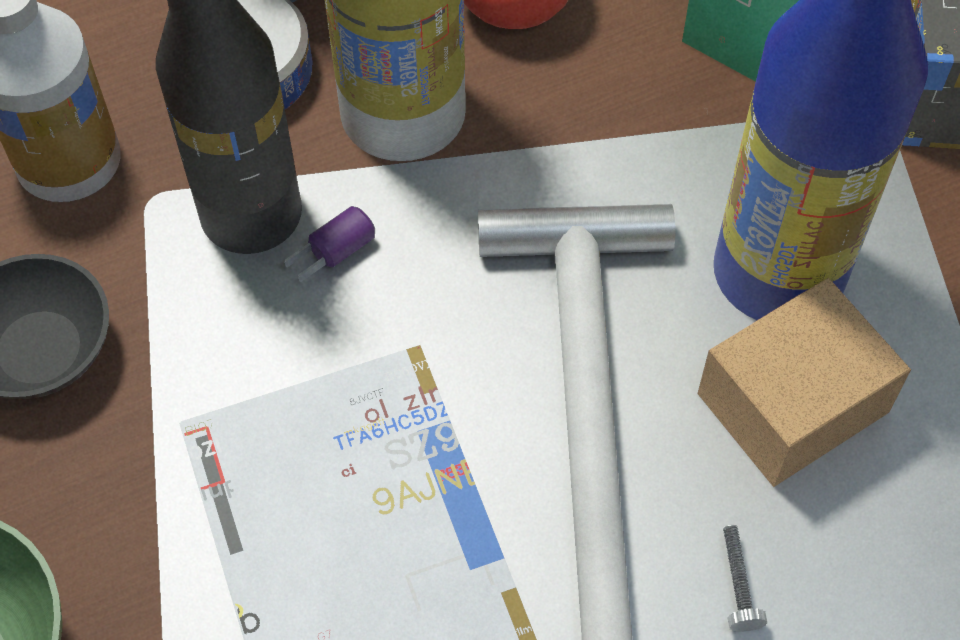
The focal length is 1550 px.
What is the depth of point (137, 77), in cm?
95.6
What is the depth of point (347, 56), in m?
0.856
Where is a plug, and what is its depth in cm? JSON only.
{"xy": [336, 240], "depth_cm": 87.3}
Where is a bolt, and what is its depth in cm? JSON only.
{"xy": [741, 587], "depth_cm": 77.8}
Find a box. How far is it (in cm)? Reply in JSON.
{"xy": [801, 381], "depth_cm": 79.2}
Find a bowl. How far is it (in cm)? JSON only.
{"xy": [48, 324], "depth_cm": 86.5}
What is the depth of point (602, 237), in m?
0.872
